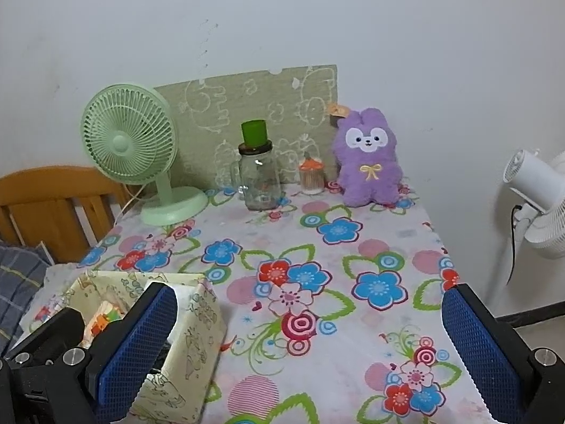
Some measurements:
Which direction, right or left, should a viewer glance to move from the pale-green desk fan over to the purple plush rabbit in this picture? right
Would the NumPy slice img[:, img.shape[1] // 2:] include the pale-green desk fan? no
